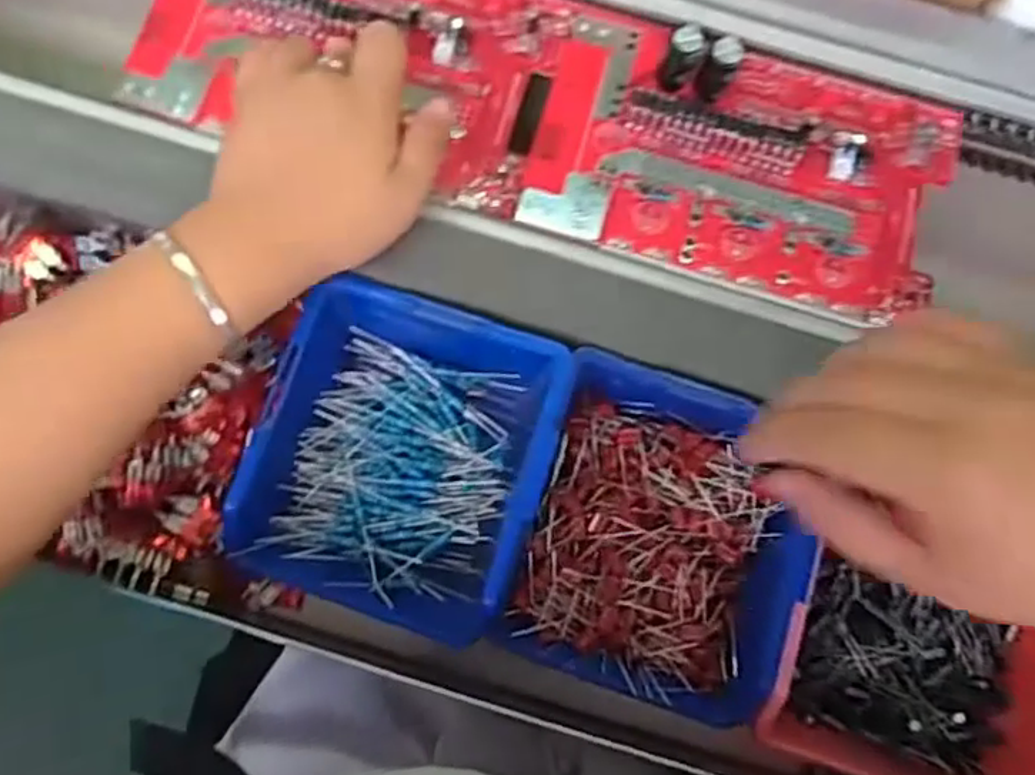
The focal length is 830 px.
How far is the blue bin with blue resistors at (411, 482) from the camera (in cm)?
36.6
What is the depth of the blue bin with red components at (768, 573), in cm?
35.9
